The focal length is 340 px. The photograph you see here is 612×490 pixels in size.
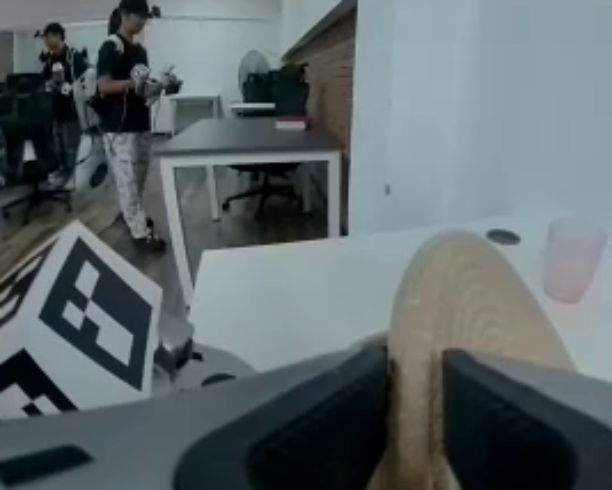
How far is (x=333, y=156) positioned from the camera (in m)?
1.471

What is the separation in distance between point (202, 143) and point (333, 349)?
4.581 feet

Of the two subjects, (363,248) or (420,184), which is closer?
(363,248)

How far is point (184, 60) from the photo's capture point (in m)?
5.210

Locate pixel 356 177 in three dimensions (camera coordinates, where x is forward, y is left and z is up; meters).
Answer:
(1.129, -0.163, 0.224)

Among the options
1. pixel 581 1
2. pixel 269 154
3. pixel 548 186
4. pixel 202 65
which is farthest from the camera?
pixel 202 65

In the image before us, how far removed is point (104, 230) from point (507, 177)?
9.323ft

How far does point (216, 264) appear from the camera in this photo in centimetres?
53.5

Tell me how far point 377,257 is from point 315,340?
19.9 centimetres

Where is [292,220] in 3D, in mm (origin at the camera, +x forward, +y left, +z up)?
(2609, 104, 176)

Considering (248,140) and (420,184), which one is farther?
(248,140)

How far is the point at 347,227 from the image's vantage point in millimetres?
2233

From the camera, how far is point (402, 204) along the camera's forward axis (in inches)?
34.17

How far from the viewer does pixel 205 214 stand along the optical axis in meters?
2.835

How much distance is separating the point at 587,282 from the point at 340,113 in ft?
6.549

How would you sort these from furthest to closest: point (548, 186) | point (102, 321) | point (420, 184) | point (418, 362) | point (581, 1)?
point (420, 184) > point (548, 186) > point (581, 1) > point (102, 321) > point (418, 362)

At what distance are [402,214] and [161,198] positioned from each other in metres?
2.931

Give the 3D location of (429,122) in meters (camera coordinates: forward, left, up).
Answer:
(0.773, -0.297, 0.302)

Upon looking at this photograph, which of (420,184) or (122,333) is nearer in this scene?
(122,333)

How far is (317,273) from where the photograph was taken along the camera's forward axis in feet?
1.636

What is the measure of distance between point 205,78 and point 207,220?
12.194ft

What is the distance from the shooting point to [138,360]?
0.472 ft

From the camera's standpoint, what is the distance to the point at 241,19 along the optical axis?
4.877 m
